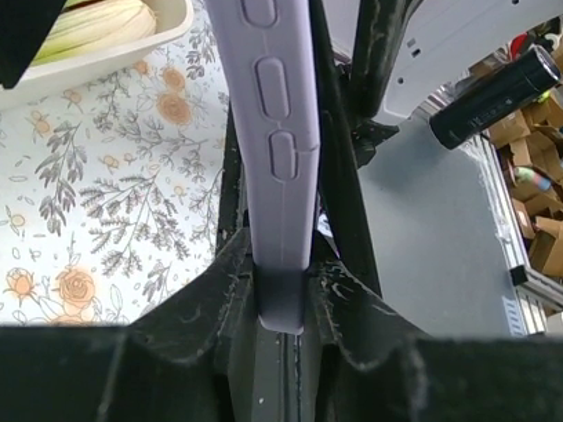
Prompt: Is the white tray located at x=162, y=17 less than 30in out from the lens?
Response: Yes.

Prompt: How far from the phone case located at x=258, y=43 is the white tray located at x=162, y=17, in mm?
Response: Around 483mm.

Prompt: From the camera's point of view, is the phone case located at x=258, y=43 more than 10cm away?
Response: No.

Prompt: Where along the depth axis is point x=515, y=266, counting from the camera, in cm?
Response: Around 88.4cm.

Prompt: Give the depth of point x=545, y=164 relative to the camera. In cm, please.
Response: Around 335.4cm.

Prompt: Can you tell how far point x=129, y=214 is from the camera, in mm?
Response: Around 456mm.

